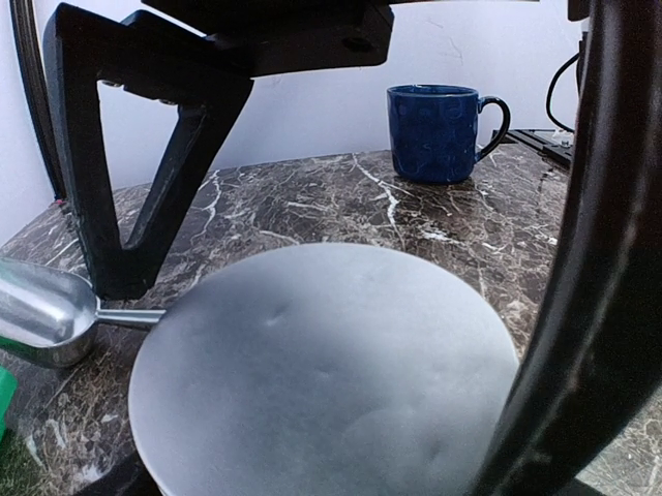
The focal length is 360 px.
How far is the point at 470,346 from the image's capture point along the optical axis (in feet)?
0.217

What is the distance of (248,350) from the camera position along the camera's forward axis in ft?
0.235

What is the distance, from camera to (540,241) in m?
0.217

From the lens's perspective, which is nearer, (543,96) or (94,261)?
(94,261)

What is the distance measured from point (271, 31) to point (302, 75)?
41.2cm

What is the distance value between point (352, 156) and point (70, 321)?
0.344m

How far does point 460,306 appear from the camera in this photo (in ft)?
0.243

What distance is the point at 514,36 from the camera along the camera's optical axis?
16.45 inches

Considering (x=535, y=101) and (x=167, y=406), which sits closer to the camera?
(x=167, y=406)

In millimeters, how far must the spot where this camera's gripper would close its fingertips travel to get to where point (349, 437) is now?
43

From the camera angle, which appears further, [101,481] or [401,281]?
[101,481]

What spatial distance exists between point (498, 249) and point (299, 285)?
0.179 meters

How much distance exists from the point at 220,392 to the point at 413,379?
0.122ft

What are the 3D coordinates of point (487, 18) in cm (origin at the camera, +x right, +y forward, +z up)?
(24.1, 40.5, 33.8)

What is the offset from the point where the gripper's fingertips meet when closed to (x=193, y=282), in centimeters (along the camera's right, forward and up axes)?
(-8.7, 13.0, 3.2)

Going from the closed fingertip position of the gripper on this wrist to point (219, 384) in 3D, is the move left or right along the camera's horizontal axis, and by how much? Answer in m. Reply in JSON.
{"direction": "left", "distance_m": 0.023}

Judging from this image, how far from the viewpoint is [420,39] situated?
16.78 inches

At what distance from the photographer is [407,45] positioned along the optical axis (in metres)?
0.430

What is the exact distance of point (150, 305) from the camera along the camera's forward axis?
0.675 ft

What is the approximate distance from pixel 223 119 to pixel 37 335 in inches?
6.23

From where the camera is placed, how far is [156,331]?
0.255ft

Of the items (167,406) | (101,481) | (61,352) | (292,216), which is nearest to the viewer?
(167,406)

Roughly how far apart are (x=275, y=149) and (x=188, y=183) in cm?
42.0

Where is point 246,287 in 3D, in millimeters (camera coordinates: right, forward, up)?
(-19, 86, -10)

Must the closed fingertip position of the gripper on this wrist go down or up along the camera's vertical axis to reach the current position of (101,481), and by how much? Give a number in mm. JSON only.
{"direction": "down", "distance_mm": 40}

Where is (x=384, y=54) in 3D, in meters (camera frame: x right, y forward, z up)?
(0.015, 0.076, 0.047)

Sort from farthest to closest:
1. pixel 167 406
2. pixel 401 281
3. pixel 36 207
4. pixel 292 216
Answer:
pixel 36 207, pixel 292 216, pixel 401 281, pixel 167 406
